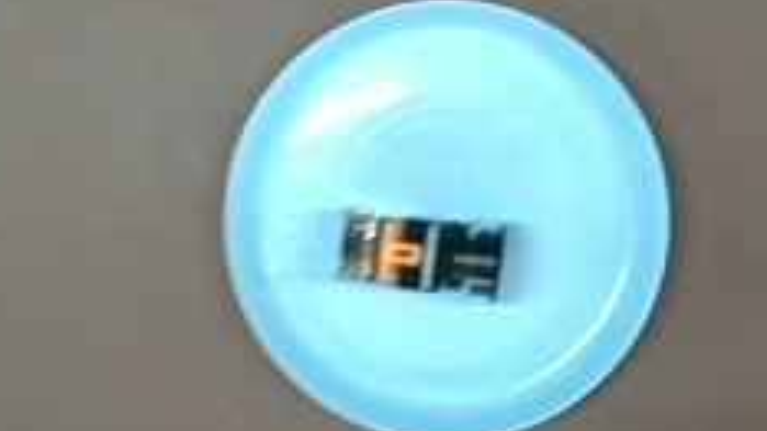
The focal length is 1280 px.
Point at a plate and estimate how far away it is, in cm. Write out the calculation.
Pixel: (462, 113)
Edge pixels: (225, 222), (669, 222)
Size in pixels = 669 − 225 = 444 px
True size ≈ 18.7 cm
Depth = focal length × true size ÷ size in pixels = 1280 × 18.7 ÷ 444 = 53.9 cm
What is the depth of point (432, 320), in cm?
54.9
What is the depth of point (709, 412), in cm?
55.6
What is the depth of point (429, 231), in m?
0.52
